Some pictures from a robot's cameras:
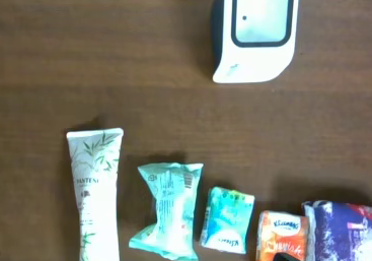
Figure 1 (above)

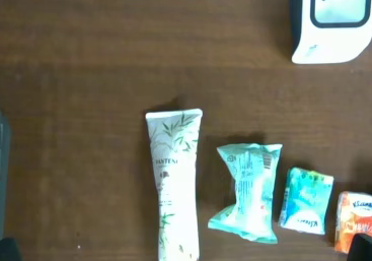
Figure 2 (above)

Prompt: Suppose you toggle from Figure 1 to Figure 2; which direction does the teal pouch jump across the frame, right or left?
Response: right

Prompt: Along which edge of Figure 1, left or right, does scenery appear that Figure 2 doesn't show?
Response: right

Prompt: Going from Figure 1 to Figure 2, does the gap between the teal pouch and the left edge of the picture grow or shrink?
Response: grow

